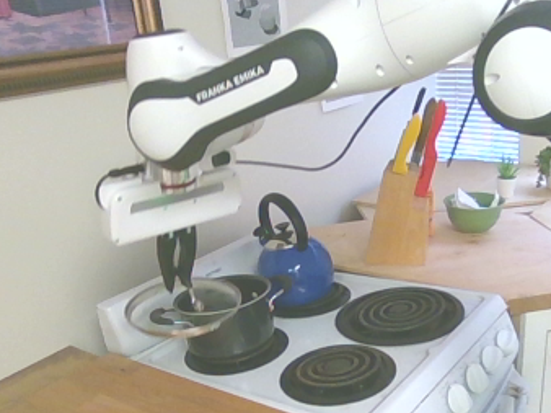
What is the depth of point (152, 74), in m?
0.763
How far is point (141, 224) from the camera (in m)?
0.848
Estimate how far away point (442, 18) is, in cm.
57.6
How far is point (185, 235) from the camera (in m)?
0.909
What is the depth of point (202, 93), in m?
0.654
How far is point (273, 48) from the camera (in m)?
0.618
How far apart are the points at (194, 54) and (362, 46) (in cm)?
24.5
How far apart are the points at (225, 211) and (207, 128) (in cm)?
26.9
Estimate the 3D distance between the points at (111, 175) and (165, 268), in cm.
16.5
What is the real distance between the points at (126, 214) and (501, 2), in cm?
50.9
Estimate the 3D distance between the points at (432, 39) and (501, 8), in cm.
6.3
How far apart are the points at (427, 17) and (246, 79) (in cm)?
18.1
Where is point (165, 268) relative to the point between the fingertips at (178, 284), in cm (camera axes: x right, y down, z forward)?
-1.3, -2.3, -2.4
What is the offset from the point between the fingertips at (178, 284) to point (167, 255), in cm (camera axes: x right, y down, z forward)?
-0.5, -4.0, -4.7
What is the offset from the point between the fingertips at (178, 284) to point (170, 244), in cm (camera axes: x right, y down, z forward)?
0.1, -5.6, -5.1
